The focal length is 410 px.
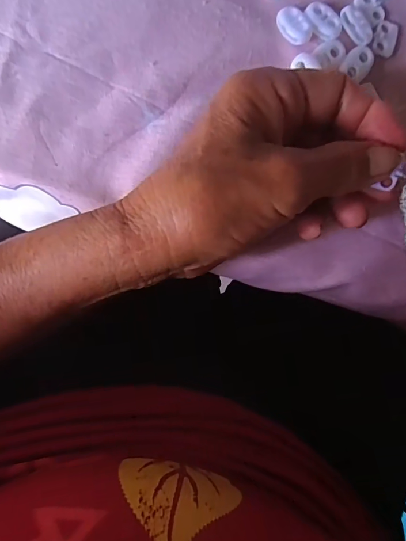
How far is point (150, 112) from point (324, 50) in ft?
0.328

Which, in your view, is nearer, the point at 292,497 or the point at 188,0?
the point at 292,497

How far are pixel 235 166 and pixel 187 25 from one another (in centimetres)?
11.4

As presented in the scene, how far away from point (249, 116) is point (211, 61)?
0.253 feet

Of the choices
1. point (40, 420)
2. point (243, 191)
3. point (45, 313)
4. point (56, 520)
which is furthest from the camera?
point (40, 420)

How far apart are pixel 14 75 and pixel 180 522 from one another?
22.6cm

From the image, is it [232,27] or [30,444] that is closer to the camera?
[30,444]

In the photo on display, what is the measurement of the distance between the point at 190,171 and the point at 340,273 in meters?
0.117

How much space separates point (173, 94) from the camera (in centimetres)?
22.6

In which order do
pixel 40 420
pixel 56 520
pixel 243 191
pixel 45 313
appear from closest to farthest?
pixel 56 520
pixel 243 191
pixel 45 313
pixel 40 420

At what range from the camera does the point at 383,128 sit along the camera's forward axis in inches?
7.39

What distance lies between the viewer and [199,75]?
22.7 cm

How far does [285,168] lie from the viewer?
161mm

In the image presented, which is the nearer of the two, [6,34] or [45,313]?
[45,313]

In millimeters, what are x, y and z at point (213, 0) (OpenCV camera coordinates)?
(6, -145, 229)

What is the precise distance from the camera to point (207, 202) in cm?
15.6

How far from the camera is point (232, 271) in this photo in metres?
0.240

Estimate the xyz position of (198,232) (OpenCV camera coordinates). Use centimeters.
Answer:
(-0.2, -1.5, 15.9)

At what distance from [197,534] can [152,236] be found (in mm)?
107

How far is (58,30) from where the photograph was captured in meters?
0.223

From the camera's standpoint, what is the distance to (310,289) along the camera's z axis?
0.238 m

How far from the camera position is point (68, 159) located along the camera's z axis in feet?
0.740

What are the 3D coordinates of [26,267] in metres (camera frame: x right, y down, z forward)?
(-0.072, -0.001, 0.171)
